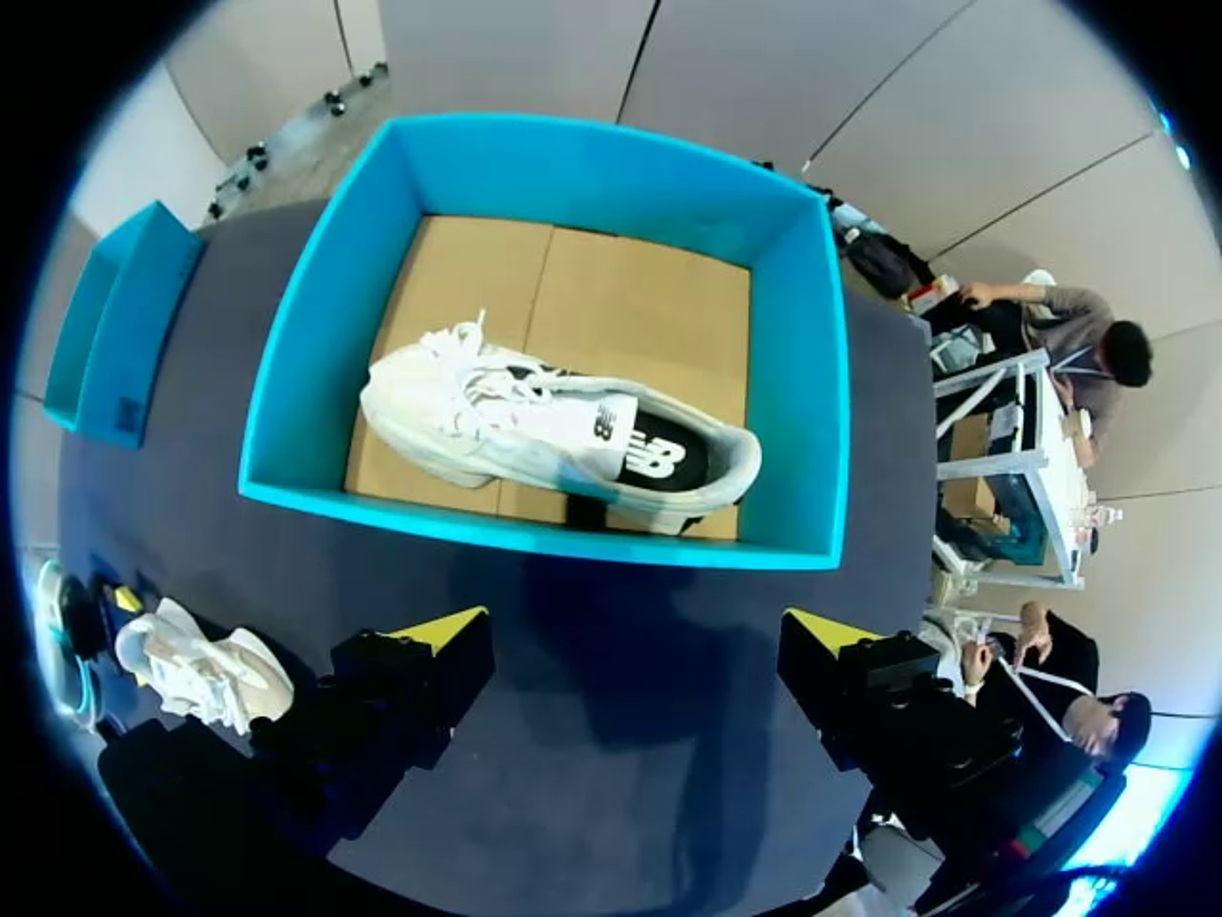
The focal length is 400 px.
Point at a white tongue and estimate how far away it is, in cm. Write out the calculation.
Pixel: (587, 425)
Opposite edges: (515, 408), (629, 440)
Span in pixels = sqrt((629 - 515)^2 + (440 - 408)^2) = 118 px
True span ≈ 7.2 cm
Distance = focal length * true span / span in pixels = 400 * 7.2 / 118 = 24.4 cm
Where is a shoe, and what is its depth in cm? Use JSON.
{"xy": [468, 409], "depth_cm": 22.8}
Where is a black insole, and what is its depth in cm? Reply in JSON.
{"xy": [669, 453], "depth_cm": 29.8}
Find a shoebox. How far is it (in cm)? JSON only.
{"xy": [646, 195], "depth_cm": 29.5}
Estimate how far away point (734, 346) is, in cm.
37.3
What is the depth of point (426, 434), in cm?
23.7
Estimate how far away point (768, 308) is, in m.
0.343
